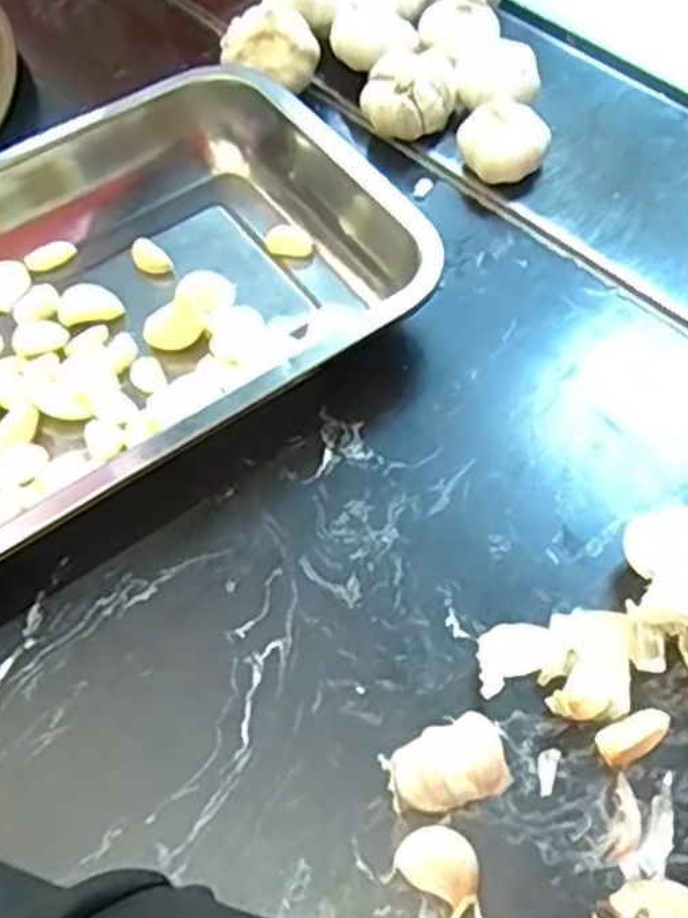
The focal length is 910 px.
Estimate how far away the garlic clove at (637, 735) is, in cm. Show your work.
Edges: (599, 756), (669, 717)
True size ≈ 3.0 cm
Size in pixels = sqrt((669 - 599)^2 + (756 - 717)^2) = 80 px
Depth = focal length * true size / size in pixels = 910 * 3.0 / 80 = 34.1 cm
